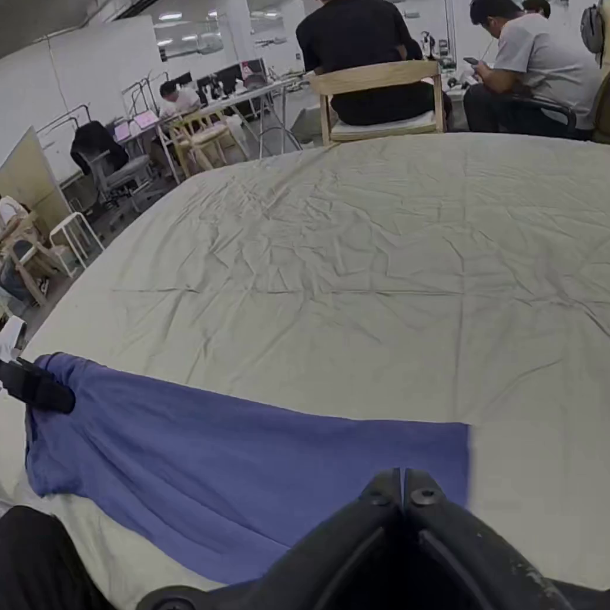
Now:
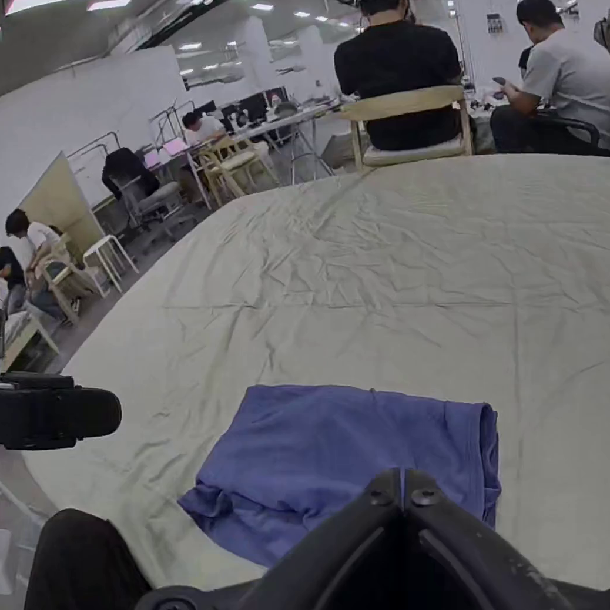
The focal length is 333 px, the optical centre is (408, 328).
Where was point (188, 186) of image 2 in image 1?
[158, 160]
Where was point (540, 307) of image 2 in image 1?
[490, 298]
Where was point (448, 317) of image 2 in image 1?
[388, 306]
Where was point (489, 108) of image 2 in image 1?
[466, 86]
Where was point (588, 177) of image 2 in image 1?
[559, 160]
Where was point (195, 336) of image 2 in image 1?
[138, 322]
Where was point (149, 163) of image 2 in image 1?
[119, 136]
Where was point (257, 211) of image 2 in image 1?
[215, 188]
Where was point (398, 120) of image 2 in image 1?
[366, 95]
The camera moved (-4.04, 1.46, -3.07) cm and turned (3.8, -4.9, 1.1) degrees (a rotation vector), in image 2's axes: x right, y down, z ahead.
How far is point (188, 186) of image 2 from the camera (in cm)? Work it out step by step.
In image 1: (158, 160)
Lens distortion: too large to triangulate
Depth ≈ 322.6 cm
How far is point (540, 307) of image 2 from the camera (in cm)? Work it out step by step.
In image 1: (490, 298)
Lens distortion: too large to triangulate
Depth ≈ 40.4 cm
